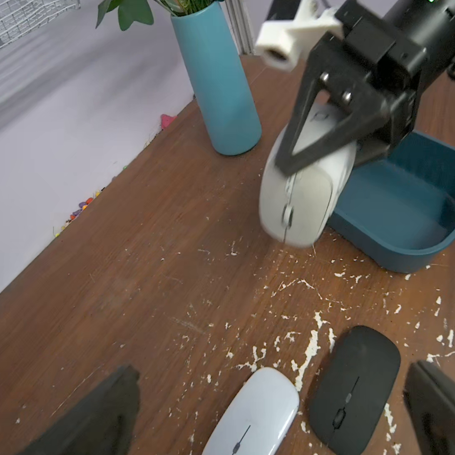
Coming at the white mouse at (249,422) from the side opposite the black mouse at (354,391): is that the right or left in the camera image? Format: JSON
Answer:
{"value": "left"}
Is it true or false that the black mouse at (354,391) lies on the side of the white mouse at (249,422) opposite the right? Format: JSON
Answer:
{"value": "false"}
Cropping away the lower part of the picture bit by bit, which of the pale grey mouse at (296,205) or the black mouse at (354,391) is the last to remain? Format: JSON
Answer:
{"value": "the pale grey mouse"}
